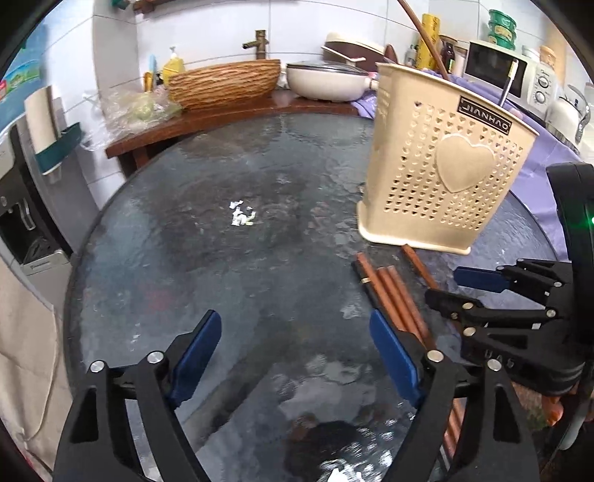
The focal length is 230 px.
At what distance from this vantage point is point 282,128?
1.395 feet

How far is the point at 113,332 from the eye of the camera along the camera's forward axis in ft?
0.45

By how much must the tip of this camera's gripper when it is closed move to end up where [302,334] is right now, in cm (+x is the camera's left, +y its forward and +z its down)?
(-0.4, 2.1, 2.5)

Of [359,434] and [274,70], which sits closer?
[359,434]

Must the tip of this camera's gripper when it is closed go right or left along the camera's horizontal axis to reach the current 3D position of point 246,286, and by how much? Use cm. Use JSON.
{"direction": "left", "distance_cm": 4.0}

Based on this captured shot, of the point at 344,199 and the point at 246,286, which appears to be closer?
the point at 246,286

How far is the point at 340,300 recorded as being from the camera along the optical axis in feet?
0.56

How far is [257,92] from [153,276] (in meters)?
0.63

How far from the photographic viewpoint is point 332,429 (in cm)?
10.7

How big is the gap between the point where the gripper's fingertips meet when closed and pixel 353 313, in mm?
55

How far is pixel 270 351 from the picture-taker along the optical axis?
0.14 m

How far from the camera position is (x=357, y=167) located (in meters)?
0.32

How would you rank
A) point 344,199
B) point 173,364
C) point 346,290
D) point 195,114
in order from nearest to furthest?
1. point 173,364
2. point 346,290
3. point 344,199
4. point 195,114

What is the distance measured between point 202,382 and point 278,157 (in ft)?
1.02

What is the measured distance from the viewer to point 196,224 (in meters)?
0.23

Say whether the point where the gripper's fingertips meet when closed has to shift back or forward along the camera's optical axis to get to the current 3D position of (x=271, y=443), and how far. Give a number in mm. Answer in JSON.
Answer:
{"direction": "back", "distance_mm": 31}

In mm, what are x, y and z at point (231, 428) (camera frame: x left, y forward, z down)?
(41, 105, 112)

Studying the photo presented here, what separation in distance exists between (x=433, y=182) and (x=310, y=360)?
0.16 m

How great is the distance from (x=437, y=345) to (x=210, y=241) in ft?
0.72

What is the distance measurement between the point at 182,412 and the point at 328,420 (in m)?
0.10

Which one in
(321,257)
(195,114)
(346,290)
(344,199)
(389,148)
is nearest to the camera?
(389,148)

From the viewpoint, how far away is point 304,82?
56.1cm

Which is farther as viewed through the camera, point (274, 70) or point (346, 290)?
point (274, 70)

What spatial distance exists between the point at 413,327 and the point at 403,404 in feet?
0.19

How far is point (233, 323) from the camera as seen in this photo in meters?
0.15

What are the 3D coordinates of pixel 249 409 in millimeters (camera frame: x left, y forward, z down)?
(30, 115, 100)

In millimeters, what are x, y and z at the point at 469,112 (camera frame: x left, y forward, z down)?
(-117, 99, -92)
